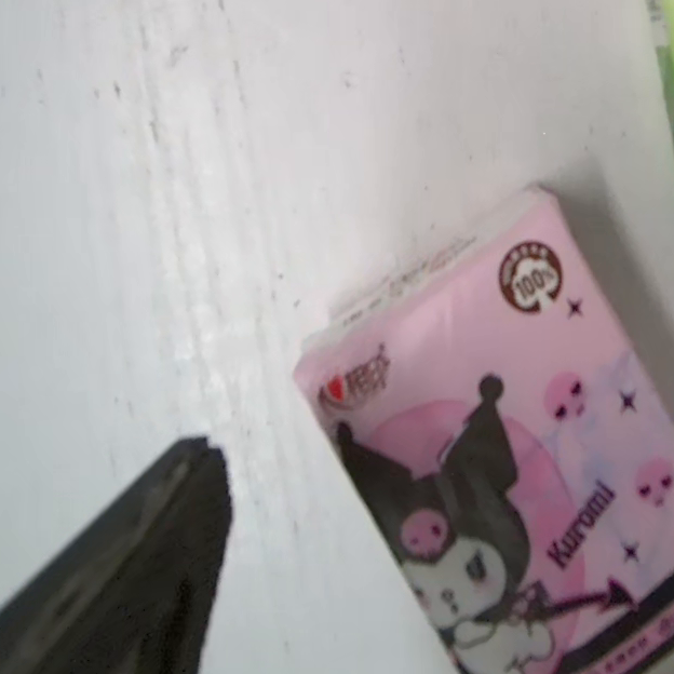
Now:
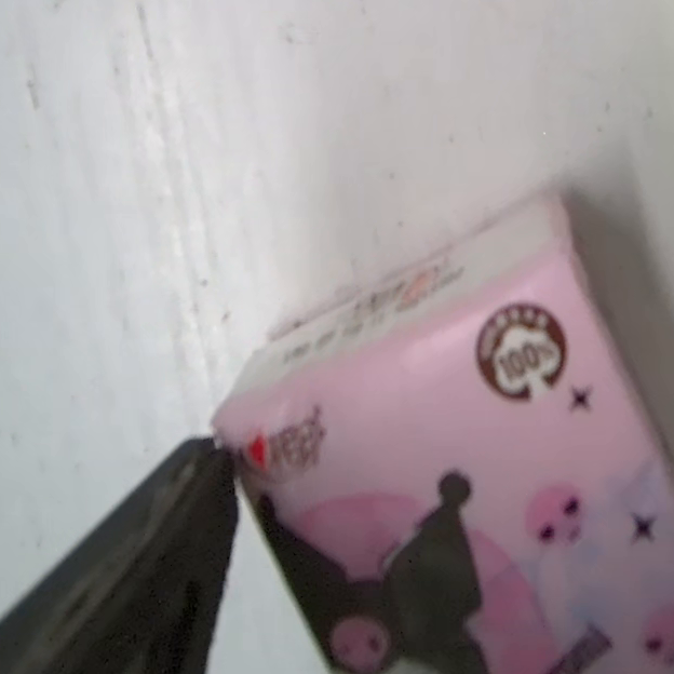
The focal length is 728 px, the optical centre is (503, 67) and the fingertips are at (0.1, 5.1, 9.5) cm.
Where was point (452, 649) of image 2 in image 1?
[496, 522]
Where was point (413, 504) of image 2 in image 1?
[461, 405]
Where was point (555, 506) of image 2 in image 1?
[565, 390]
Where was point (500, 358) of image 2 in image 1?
[516, 283]
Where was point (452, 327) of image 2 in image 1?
[478, 268]
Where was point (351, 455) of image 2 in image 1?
[411, 376]
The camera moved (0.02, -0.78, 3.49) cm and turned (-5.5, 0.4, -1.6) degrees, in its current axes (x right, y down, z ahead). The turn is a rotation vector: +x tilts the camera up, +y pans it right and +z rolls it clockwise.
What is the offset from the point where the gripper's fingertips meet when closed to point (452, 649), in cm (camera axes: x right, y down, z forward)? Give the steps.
In image 1: (496, 522)
Lens distortion: small
With the camera's turn undone = (496, 522) rotated by (5.5, -0.4, 1.6) degrees = (480, 430)
Shift in y = 430 − 649 = -219 px
Pixels from centre = 430 − 67 = 363 px
Depth = (focal length × move down − pixels from centre × move ahead) ÷ shift = (728 × (-0.78) − 363 × 3.49) ÷ (-219) = (-567.84 − 1266.87) ÷ (-219) = -1834.71 ÷ (-219) = 8.4 cm
Right of the camera ≈ -0.6 cm
Down from the camera ≈ 6.3 cm
Offset = (right, down, depth) − fingertips = (-0.6, 6.3, 8.4) − (0.1, 5.1, 9.5) = (-0.7, 1.2, -1.1) cm
Between the fingers? yes
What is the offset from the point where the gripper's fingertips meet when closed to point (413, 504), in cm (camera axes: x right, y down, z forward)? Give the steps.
In image 1: (461, 405)
Lens distortion: small
With the camera's turn undone = (461, 405) rotated by (5.5, -0.4, 1.6) degrees = (449, 322)
Shift in y = 322 − 504 = -182 px
Pixels from centre = 322 − 67 = 255 px
Depth = (focal length × move down − pixels from centre × move ahead) ÷ shift = (728 × (-0.78) − 255 × 3.49) ÷ (-182) = (-567.84 − 889.95) ÷ (-182) = -1457.79 ÷ (-182) = 8.0 cm
Right of the camera ≈ -1.0 cm
Down from the camera ≈ 4.5 cm
Offset = (right, down, depth) − fingertips = (-1.0, 4.5, 8.0) − (0.1, 5.1, 9.5) = (-1.1, -0.6, -1.5) cm
Between the fingers? maybe
